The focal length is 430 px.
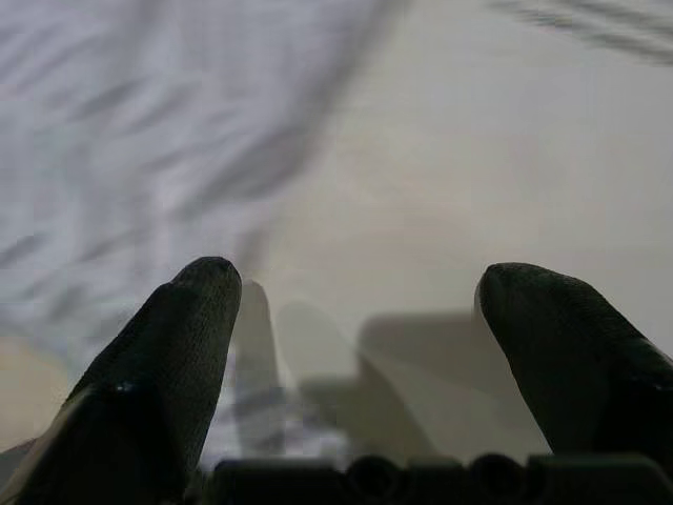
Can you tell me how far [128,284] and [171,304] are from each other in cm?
7.8

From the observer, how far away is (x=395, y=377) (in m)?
0.12

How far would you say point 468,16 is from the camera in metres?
0.13

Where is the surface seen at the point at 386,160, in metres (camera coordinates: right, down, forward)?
(0.015, -0.026, 0.126)

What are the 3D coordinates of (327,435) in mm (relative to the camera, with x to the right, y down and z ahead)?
(-3, 55, 124)

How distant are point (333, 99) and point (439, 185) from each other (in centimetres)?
4.4

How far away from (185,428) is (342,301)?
6.3cm

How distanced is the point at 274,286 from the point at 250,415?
40 millimetres

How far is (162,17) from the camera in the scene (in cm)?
15.0

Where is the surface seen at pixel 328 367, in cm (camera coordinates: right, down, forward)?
(-0.3, 3.5, 12.5)

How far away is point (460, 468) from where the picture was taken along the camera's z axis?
0.06m

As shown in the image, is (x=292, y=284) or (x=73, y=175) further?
(x=73, y=175)

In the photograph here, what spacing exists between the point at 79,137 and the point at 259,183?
0.237 feet

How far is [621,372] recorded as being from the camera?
62mm

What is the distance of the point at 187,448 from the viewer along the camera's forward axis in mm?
70

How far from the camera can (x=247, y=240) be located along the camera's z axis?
134 millimetres

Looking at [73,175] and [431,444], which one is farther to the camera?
[73,175]

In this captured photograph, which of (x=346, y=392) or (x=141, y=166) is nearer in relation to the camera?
(x=346, y=392)

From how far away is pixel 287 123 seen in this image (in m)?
0.14

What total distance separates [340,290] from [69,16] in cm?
14.7

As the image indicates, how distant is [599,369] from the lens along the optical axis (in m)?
0.07
